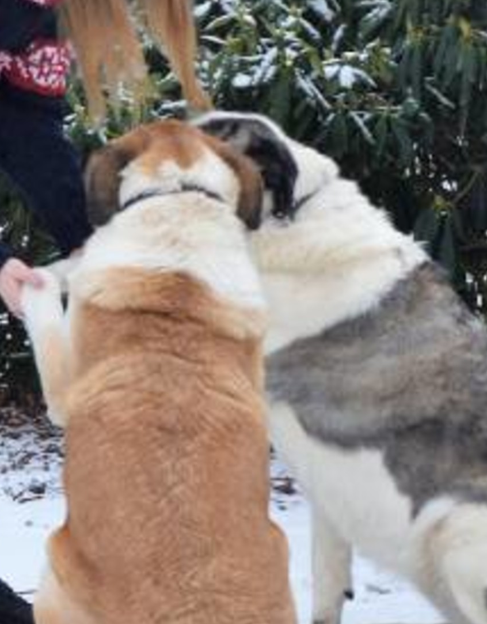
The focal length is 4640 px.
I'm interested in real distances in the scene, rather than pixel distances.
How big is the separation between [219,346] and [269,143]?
203 cm

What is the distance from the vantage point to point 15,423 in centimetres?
1829

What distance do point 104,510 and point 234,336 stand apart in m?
0.53

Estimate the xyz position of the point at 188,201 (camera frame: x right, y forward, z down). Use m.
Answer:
(-0.11, 9.63, -0.23)

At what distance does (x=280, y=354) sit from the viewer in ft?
39.4

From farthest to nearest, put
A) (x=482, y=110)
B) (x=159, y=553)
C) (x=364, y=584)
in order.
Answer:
(x=482, y=110), (x=364, y=584), (x=159, y=553)

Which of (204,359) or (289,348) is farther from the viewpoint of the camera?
(289,348)

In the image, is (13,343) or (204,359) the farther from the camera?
(13,343)

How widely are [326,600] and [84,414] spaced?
261cm

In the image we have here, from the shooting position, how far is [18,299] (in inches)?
395

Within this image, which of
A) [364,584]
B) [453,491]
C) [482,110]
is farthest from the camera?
[482,110]

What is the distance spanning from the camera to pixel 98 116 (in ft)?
34.3

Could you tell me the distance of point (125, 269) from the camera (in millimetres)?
9500

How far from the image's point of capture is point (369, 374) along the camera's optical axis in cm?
1181

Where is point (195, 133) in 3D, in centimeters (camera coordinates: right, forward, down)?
(-10, 993, -38)

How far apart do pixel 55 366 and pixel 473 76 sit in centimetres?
603

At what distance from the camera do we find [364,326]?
11.9 meters

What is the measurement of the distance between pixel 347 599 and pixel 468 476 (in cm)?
133

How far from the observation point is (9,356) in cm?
1851

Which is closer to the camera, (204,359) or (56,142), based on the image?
(204,359)

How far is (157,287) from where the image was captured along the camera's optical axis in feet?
31.0

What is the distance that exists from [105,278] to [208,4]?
7542 mm

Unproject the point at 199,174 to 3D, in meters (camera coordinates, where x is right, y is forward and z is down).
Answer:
(-0.09, 9.72, -0.29)
